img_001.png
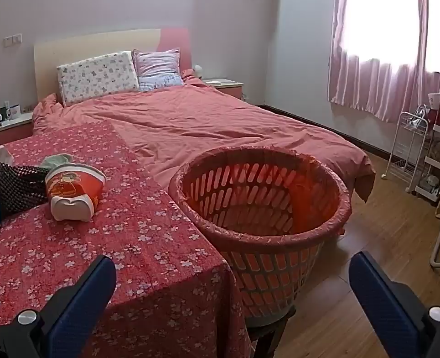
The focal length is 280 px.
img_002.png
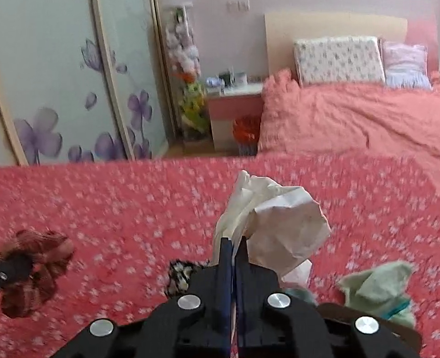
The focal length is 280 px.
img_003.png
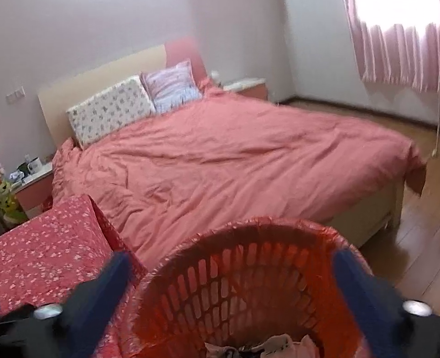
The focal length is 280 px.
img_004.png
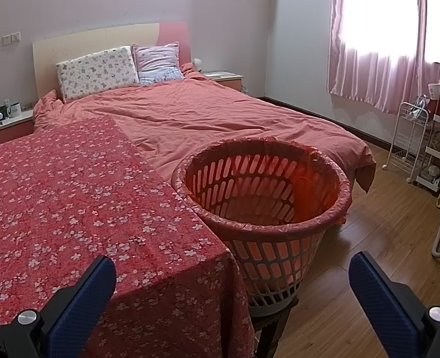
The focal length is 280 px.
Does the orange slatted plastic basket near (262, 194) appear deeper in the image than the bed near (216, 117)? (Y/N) N
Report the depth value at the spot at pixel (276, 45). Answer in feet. 9.7
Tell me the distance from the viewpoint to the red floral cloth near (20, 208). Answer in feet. 1.1
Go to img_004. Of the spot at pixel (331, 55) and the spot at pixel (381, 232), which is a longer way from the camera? spot at pixel (331, 55)
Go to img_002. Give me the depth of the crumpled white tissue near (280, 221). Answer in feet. 0.4
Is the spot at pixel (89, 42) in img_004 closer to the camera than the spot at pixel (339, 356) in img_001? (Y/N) N
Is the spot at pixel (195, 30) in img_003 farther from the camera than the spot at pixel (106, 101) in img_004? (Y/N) Y
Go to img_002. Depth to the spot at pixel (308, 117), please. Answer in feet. 4.4
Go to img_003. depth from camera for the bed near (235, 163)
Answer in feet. 3.6
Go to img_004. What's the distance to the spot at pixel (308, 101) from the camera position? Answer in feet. 9.3
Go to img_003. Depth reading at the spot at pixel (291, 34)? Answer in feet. 8.8
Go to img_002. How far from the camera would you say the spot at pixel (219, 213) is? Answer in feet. 1.2
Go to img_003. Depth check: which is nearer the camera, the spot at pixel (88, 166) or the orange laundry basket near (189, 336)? orange laundry basket near (189, 336)
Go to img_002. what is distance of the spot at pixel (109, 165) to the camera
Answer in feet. 1.9
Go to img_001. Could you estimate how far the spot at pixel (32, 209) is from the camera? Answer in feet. 1.1
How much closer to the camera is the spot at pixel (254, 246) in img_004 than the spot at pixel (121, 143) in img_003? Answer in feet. 4.7
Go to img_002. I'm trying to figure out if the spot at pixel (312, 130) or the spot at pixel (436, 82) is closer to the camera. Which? spot at pixel (312, 130)
